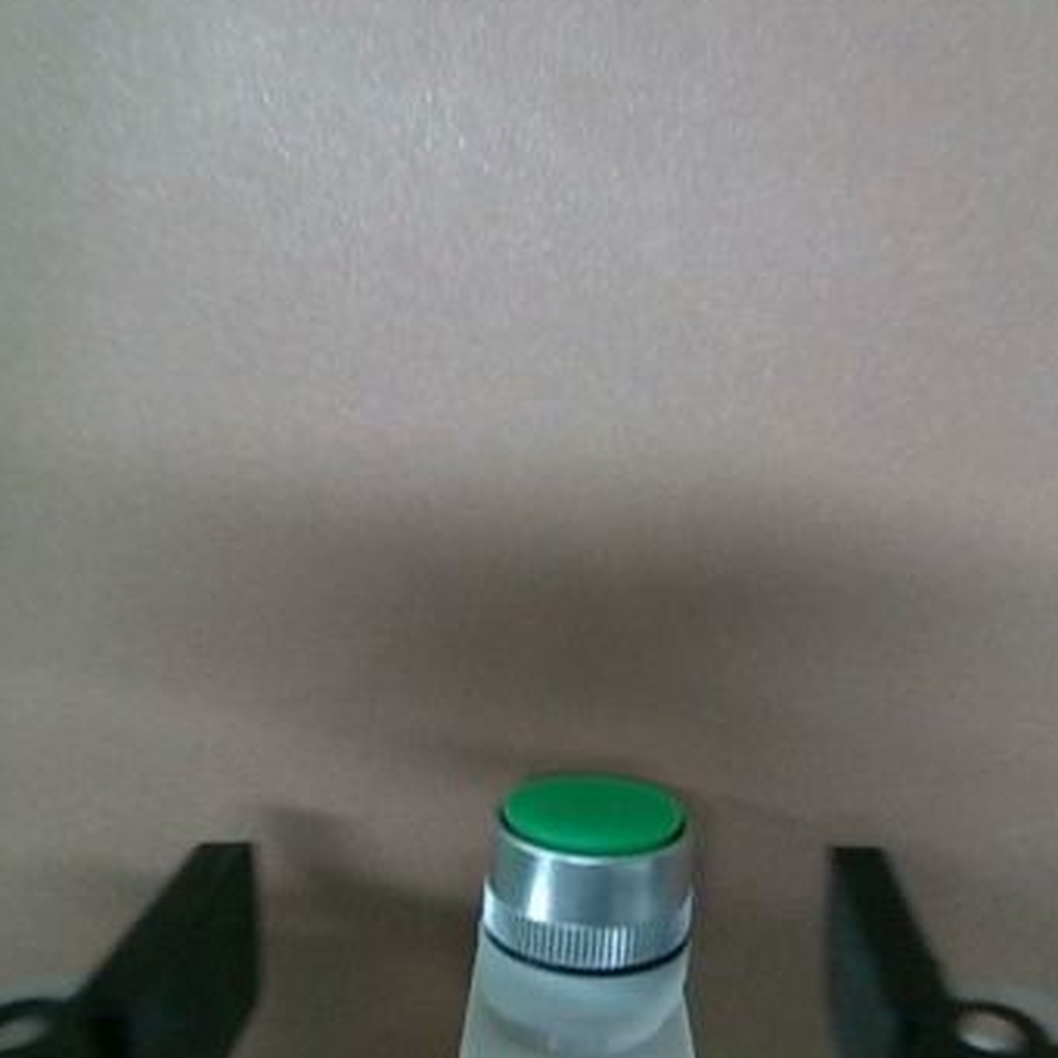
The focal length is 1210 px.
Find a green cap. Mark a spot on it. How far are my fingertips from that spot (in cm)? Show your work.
Where the fingertips would meet: pixel (542, 893), depth ≈ 16.4 cm
Green cap: pixel (569, 814), depth ≈ 15.7 cm
Ahead = object depth − fingertip depth = 15.7 − 16.4 = -0.7 cm
Right of the fingertips ≈ 0.4 cm
Down from the fingertips ≈ -1.3 cm
Straight-line distance = √(ahead² + right² + down²) = √((-0.7)² + 0.4² + (-1.3)²) = 1.5 cm
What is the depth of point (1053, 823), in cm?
17.6
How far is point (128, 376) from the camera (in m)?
0.165
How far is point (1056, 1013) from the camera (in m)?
0.179
